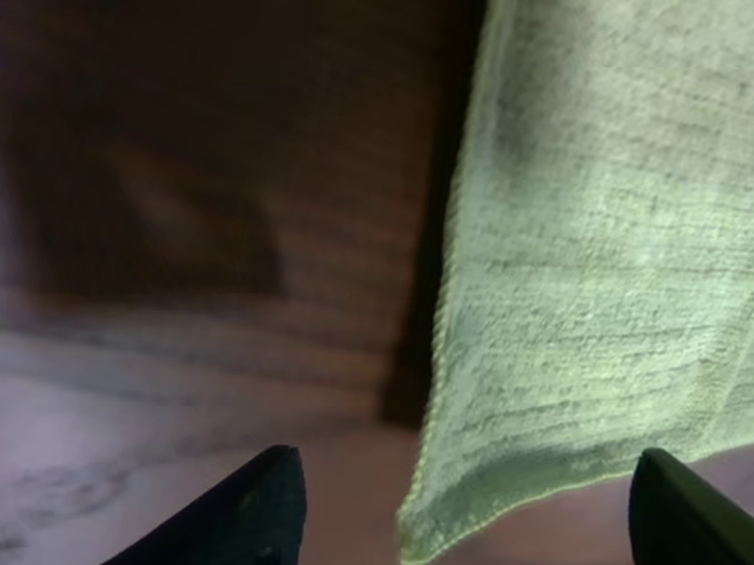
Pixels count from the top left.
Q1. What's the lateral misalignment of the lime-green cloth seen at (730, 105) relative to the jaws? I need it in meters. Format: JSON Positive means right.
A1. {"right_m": 0.08}

